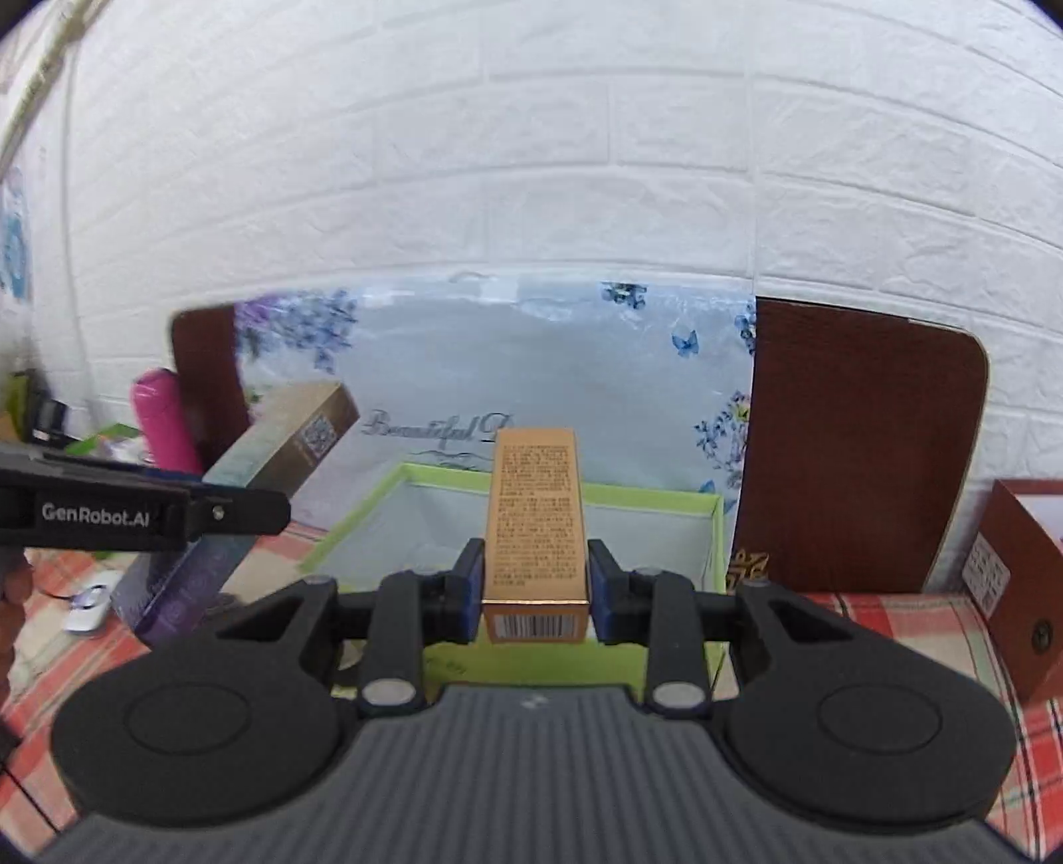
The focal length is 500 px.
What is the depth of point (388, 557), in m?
0.41
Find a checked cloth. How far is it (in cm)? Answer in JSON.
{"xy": [897, 619], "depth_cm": 31.0}
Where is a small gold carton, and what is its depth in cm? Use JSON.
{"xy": [535, 532], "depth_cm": 13.7}
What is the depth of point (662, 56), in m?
0.27
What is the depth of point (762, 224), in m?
0.31
